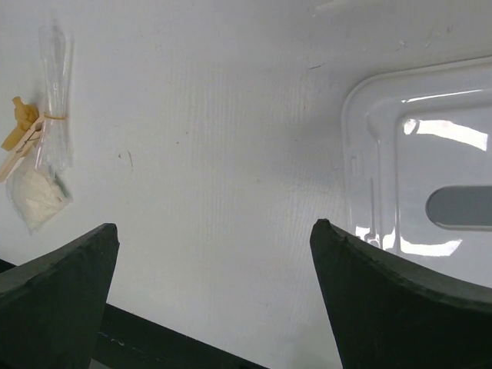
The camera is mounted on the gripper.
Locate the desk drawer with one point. This photo doesn't show any desk drawer.
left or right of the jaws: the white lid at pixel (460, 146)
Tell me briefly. The white lid at pixel (460, 146)? right.
